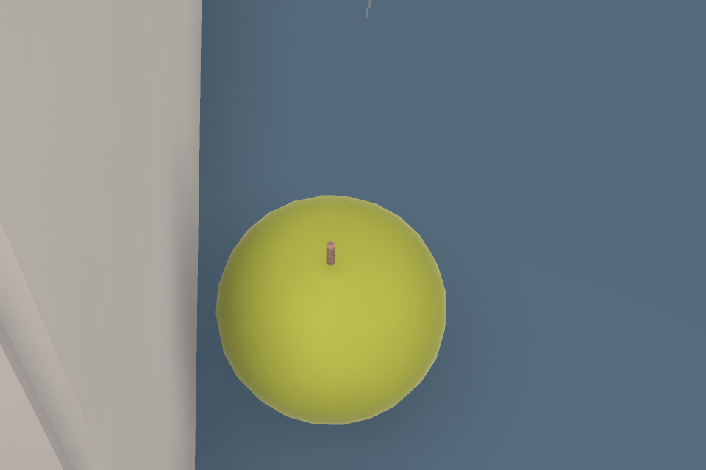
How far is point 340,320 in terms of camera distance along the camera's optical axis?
41.2 cm

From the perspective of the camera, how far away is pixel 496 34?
1.739 feet

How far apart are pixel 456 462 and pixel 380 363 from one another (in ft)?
0.186

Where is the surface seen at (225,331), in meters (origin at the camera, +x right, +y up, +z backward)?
(-0.037, -0.028, -0.430)

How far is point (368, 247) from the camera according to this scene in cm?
42.0

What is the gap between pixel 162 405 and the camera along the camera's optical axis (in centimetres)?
36.7

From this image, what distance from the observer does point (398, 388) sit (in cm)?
42.6

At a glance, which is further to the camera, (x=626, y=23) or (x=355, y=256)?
(x=626, y=23)

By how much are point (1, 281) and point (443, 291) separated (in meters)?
0.249

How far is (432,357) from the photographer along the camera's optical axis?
43.5 centimetres

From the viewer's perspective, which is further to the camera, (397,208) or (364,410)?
(397,208)

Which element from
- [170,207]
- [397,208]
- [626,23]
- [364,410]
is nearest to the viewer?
[170,207]

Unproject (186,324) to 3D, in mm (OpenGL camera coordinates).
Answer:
(-49, -26, -439)

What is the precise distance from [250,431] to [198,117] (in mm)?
112

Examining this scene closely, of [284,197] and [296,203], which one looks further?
[284,197]

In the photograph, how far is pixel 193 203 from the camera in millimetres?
475

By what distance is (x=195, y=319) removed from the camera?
47.0 cm

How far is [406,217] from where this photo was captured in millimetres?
495

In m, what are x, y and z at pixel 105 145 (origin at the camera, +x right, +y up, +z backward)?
(-0.047, 0.017, -0.281)

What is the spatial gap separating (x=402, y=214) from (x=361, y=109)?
0.142 ft

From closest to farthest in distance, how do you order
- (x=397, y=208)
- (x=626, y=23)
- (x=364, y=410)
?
(x=364, y=410), (x=397, y=208), (x=626, y=23)

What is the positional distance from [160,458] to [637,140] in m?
0.225

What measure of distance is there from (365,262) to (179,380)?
0.061 m
